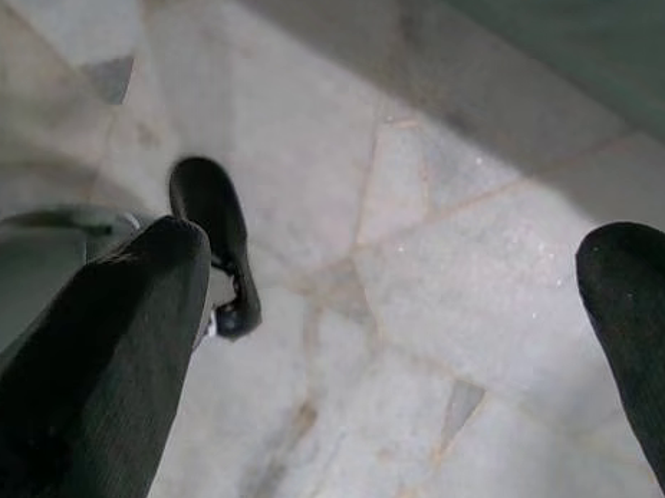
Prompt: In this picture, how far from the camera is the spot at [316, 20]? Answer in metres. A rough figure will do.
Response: 0.60 m

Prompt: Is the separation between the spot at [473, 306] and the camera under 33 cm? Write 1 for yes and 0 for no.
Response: 0

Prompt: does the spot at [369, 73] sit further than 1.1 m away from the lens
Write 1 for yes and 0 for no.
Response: 0

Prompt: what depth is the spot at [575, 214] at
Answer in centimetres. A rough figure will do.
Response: 65 cm

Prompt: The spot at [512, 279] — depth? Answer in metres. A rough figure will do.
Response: 0.66 m

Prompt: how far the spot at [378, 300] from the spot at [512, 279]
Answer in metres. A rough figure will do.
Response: 0.15 m

